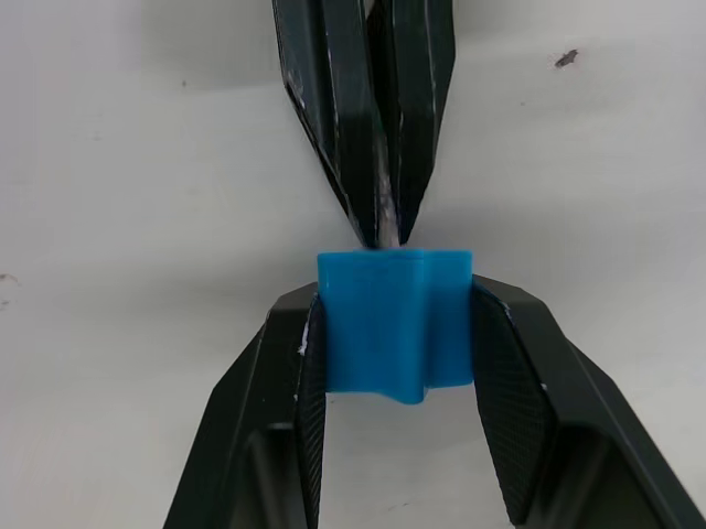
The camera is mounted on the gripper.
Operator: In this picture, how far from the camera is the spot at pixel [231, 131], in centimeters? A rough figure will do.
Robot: That's 11 centimeters.
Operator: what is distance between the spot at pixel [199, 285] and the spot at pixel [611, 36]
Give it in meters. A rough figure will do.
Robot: approx 0.13 meters
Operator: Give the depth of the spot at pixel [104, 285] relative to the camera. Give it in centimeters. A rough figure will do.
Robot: Depth: 11 centimeters.
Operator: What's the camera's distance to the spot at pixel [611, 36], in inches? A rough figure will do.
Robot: About 5 inches.
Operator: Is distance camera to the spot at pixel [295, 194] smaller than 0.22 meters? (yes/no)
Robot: Yes
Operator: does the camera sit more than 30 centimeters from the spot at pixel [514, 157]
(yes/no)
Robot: No
